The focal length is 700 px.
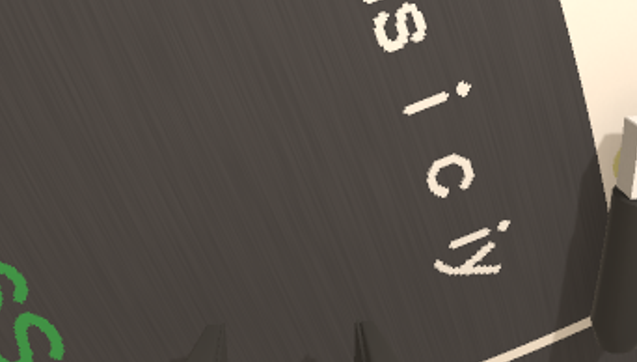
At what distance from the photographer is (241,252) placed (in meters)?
0.14

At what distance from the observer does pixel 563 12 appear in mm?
123

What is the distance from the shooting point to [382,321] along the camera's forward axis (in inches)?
5.74

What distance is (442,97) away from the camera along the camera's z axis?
127mm

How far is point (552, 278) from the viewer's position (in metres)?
0.15

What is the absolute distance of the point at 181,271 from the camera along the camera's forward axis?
13.7 centimetres
